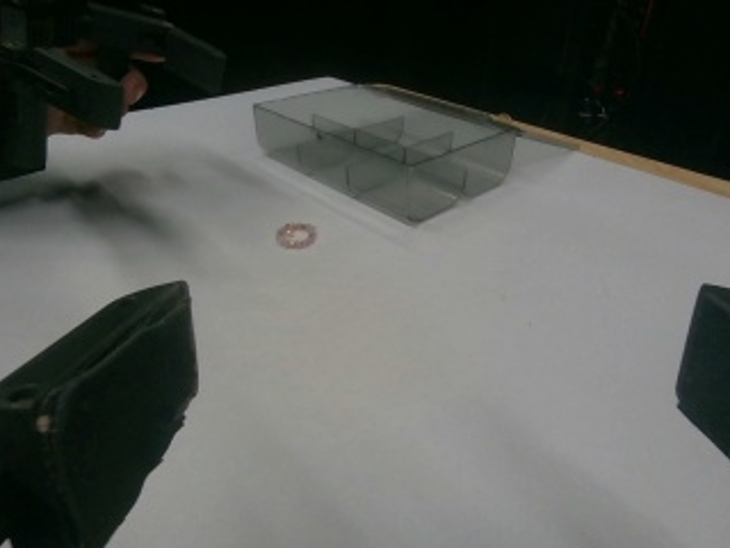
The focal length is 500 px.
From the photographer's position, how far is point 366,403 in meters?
0.204

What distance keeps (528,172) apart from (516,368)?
0.241 metres

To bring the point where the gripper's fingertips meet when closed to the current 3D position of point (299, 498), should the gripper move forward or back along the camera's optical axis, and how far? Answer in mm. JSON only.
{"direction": "forward", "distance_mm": 57}

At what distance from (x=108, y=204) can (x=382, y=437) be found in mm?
277

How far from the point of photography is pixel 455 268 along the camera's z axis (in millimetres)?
289

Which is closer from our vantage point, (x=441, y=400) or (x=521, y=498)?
(x=521, y=498)

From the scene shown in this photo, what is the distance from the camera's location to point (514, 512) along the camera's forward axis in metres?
0.164

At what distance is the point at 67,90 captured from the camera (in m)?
0.225

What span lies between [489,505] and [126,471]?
0.133m

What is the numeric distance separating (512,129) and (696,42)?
1215 millimetres

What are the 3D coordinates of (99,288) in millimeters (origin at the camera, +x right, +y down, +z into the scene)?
(-143, 8, 273)

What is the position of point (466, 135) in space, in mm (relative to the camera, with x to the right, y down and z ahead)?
(86, -117, 415)

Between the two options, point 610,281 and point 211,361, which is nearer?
point 211,361

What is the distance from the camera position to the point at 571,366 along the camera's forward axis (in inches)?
8.72

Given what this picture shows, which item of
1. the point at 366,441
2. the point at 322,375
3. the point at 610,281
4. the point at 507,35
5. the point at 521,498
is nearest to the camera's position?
the point at 521,498

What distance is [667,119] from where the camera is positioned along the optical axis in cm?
132.4

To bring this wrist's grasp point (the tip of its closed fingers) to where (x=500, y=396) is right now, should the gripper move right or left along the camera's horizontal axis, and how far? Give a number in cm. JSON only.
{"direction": "right", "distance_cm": 4.4}

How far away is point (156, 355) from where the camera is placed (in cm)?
7.3

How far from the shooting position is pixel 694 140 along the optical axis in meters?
1.295

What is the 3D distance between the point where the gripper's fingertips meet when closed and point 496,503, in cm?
9.6

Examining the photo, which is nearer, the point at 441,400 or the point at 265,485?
the point at 265,485

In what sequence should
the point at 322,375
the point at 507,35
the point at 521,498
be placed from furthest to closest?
the point at 507,35
the point at 322,375
the point at 521,498

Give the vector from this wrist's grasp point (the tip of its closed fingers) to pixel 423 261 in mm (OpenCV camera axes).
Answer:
(22, -14, 183)

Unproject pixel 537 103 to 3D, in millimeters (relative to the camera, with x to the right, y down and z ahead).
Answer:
(538, -530, 1522)

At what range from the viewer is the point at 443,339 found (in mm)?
238

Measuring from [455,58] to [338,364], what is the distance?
1.635 meters

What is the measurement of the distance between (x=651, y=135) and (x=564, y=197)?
1.239 meters
